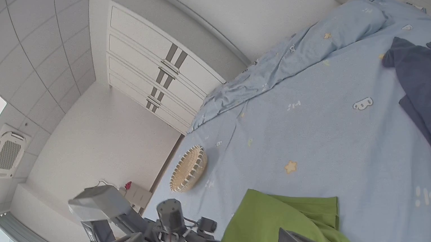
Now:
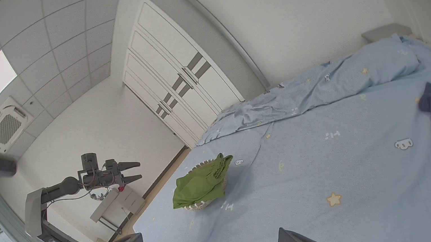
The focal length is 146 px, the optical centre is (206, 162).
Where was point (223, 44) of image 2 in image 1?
[197, 30]
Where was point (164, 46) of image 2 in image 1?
[139, 44]
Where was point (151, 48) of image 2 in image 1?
[128, 49]
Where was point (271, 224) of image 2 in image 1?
[240, 196]
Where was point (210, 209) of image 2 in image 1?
[197, 188]
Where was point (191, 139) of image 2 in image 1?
[184, 127]
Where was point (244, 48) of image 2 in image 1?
[218, 30]
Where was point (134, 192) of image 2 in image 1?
[140, 188]
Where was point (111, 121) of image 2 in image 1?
[106, 125]
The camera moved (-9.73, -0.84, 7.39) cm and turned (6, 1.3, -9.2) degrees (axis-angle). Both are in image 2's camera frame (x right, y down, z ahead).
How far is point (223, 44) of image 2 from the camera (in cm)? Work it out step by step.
In image 1: (197, 30)
Lens distortion: too large to triangulate
Depth by eye ≈ 130.3 cm
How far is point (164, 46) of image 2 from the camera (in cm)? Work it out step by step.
In image 1: (139, 44)
Lens distortion: too large to triangulate
Depth by eye ≈ 128.0 cm
